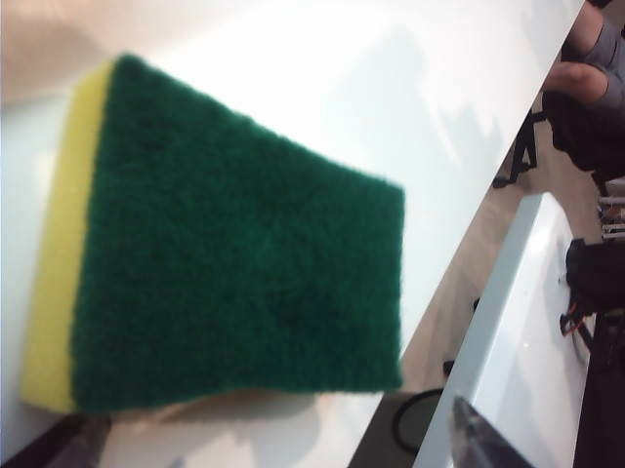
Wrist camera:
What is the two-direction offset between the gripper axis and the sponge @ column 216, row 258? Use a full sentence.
Aligning the claw with the sponge @ column 216, row 258 in the tool frame takes 14 millimetres to the left and 27 millimetres up.

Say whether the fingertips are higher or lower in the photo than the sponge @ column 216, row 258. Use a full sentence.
The fingertips are lower in the photo.

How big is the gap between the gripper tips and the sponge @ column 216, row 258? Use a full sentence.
Measured at the fingertips, my distance to the sponge @ column 216, row 258 is 36 millimetres.

